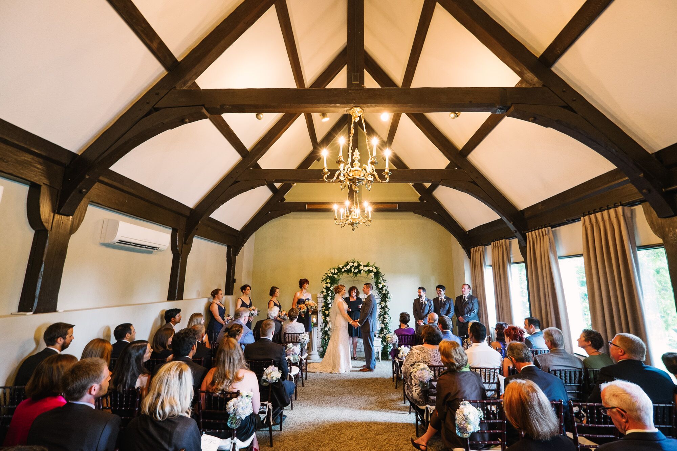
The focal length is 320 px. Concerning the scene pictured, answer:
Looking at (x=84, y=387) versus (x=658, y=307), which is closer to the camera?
(x=84, y=387)

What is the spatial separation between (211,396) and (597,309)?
4.65m

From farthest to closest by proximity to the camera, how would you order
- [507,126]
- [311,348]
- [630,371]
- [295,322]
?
[311,348]
[295,322]
[507,126]
[630,371]

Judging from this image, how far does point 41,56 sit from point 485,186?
20.2 ft

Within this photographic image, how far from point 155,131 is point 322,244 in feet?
21.0

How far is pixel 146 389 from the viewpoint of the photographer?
2.51 m

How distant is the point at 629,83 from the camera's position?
291 centimetres

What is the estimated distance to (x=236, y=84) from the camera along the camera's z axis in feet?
14.5

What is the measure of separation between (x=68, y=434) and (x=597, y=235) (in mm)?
5540

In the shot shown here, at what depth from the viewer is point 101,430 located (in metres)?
1.67

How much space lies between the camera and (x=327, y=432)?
3.65 meters

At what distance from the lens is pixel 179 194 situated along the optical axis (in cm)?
559

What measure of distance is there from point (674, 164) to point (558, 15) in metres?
1.89

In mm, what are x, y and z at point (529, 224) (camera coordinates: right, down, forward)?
(3614, -13, 6039)

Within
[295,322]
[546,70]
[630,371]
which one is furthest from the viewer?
[295,322]

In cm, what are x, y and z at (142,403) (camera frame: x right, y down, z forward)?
(-110, 100, 179)

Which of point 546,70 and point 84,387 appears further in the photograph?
point 546,70

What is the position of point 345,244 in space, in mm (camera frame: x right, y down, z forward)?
(196, 572, 9445)

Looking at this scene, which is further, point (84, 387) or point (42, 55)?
point (42, 55)

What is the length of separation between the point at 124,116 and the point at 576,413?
5455mm

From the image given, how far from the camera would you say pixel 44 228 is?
3309mm

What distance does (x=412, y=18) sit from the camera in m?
4.50

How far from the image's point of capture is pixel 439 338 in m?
3.79
